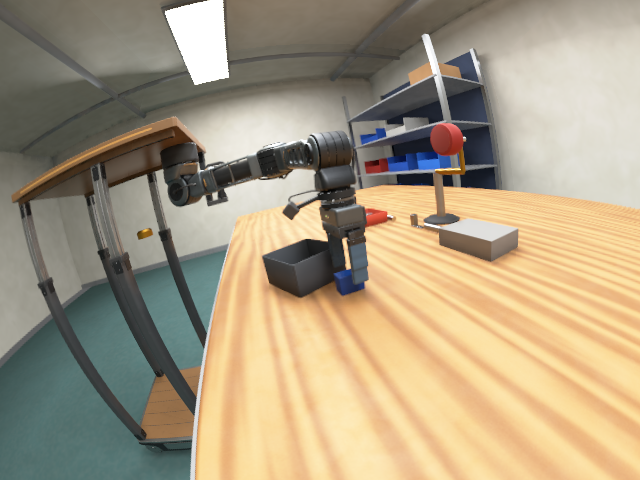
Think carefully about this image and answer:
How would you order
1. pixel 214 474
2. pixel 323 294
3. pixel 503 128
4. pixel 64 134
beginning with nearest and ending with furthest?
pixel 214 474 < pixel 323 294 < pixel 503 128 < pixel 64 134

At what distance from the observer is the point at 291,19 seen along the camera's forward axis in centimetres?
232.7

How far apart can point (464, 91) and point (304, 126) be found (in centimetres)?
325.4

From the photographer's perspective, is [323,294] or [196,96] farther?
[196,96]

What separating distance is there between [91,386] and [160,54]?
149.83 inches

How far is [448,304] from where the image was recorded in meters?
0.368

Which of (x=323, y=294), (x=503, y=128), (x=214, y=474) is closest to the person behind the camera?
(x=214, y=474)

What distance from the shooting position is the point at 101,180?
52.9cm

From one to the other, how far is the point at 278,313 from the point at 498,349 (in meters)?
0.374

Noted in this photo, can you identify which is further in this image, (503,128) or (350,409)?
(503,128)

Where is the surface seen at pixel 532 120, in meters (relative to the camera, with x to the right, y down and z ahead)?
(2.579, -1.450, 2.004)

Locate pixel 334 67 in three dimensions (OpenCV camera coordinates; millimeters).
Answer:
(293, -3480, 4210)

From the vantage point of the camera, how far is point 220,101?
4.274 m

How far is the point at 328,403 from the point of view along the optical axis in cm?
23.7

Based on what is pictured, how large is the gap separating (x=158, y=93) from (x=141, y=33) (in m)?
1.900

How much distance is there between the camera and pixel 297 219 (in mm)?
1460

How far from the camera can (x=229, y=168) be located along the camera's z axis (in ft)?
2.481

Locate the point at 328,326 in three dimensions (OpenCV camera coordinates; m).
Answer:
(0.014, 0.140, 0.388)

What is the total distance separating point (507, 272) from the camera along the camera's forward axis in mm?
403

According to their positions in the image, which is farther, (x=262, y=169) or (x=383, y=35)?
(x=383, y=35)

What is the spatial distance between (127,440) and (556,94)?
15.454 ft

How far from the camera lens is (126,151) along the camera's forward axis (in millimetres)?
546

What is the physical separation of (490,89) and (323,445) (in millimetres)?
3919
